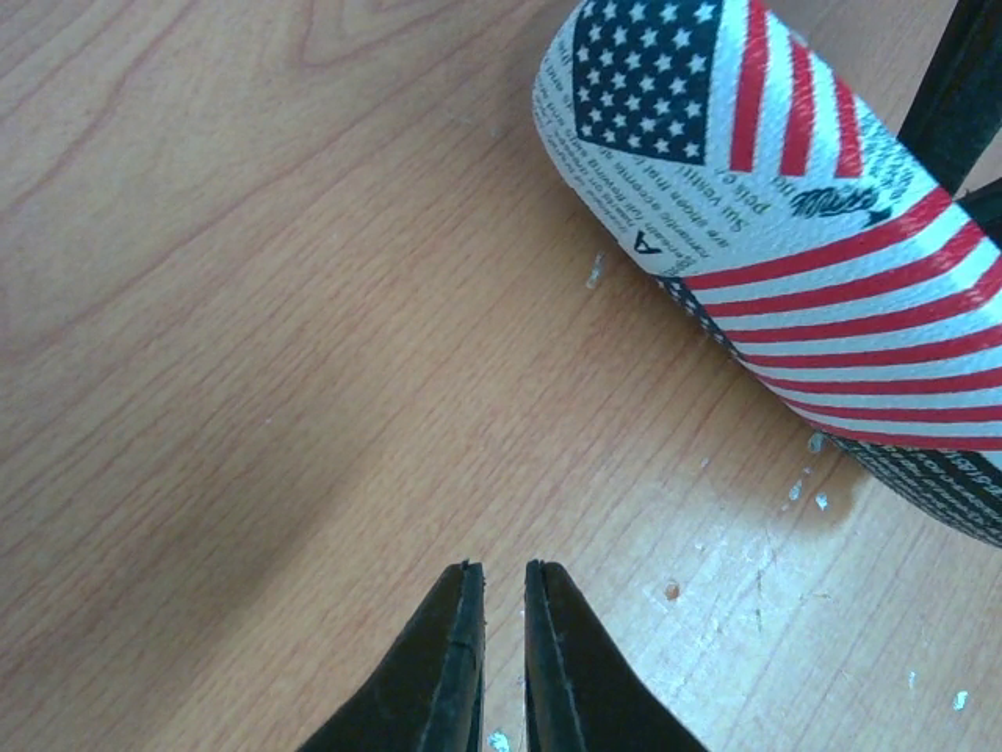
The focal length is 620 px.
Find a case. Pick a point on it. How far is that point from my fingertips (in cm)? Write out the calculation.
Where the fingertips would meet: pixel (504, 602), depth ~ 9.5 cm
Case: pixel (783, 204), depth ~ 10.5 cm
Ahead = object depth - fingertip depth = 10.5 - 9.5 = 1.0 cm
Right of the fingertips ~ 4.8 cm
Down from the fingertips ~ -6.5 cm
Total distance = sqrt(ahead**2 + right**2 + down**2) = sqrt(1.0**2 + 4.8**2 + (-6.5)**2) = 8.1 cm
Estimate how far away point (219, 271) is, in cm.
13.5
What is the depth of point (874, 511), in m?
0.17
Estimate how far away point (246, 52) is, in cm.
14.3
